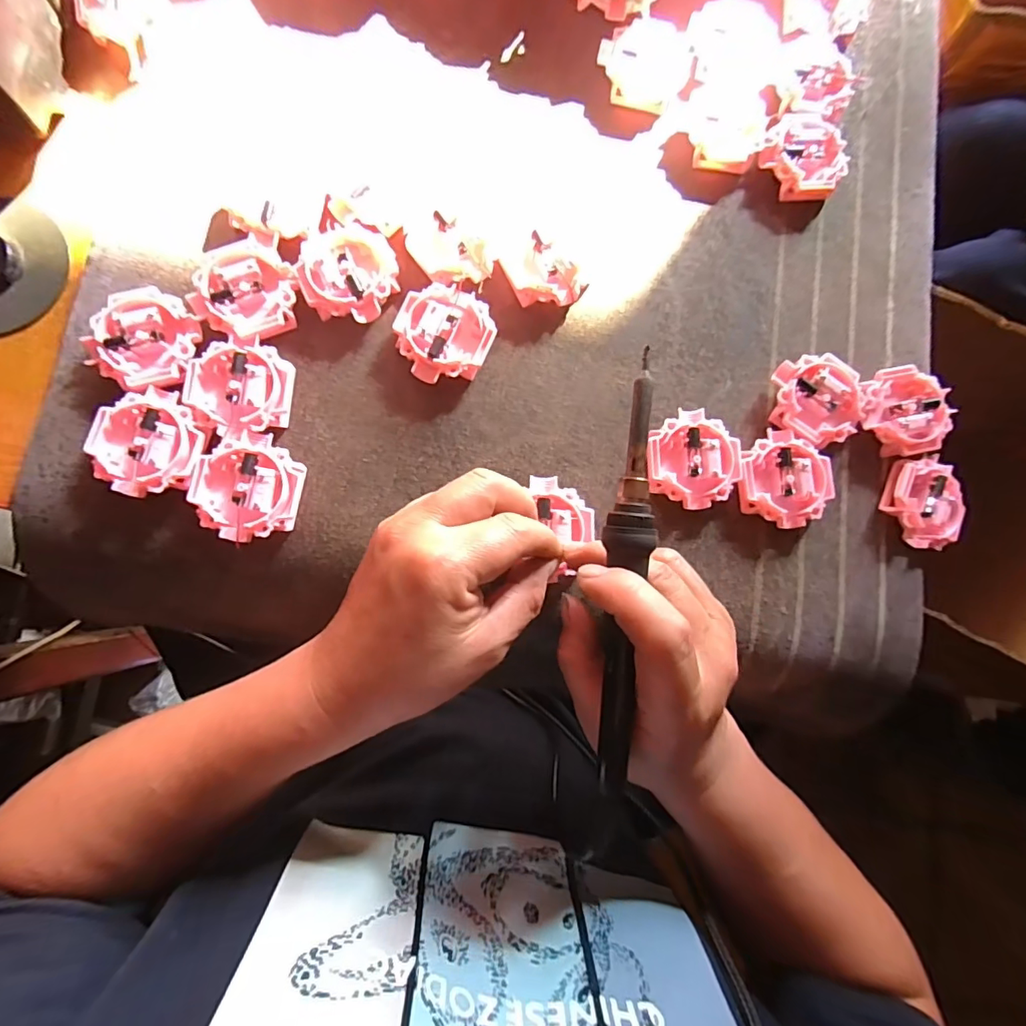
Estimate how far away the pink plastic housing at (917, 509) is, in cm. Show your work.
Endpoints: (923, 457), (923, 550)
Real size: about 5.5 cm
Size in the image = 550 - 457 = 93 px
Focal length: about 500 px
Distance from the camera = focal length * real size / size in the image = 500 * 5.5 / 93 = 29.6 cm
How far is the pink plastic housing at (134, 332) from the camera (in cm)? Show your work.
Endpoints: (80, 338), (202, 338)
Real size: about 6.5 cm
Size in the image = 202 - 80 = 122 px
Distance from the camera = focal length * real size / size in the image = 500 * 6.5 / 122 = 26.6 cm
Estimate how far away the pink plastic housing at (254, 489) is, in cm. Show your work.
Endpoints: (187, 491), (302, 491)
Real size: about 6.0 cm
Size in the image = 302 - 187 = 115 px
Distance from the camera = focal length * real size / size in the image = 500 * 6.0 / 115 = 26.1 cm
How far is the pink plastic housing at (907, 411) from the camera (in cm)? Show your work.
Endpoints: (861, 411), (955, 411)
Real size: about 5.6 cm
Size in the image = 955 - 861 = 94 px
Distance from the camera = focal length * real size / size in the image = 500 * 5.6 / 94 = 29.8 cm
